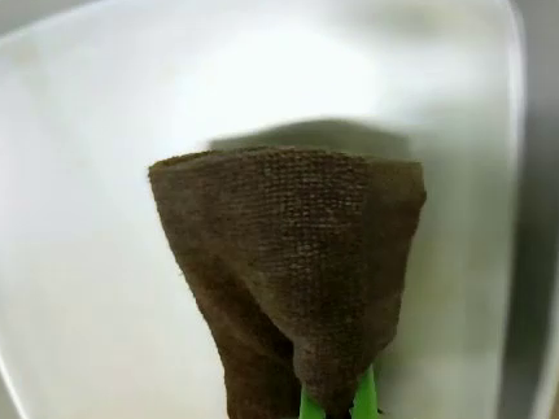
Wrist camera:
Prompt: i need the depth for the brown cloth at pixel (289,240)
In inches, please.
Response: Its depth is about 4.3 inches.

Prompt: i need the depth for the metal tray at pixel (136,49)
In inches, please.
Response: Its depth is about 6.0 inches.

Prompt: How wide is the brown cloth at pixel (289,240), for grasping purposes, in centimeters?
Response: I'd put it at 6.5 centimeters.

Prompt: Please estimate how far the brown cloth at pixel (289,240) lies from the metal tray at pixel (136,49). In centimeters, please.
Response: roughly 10.2 centimeters

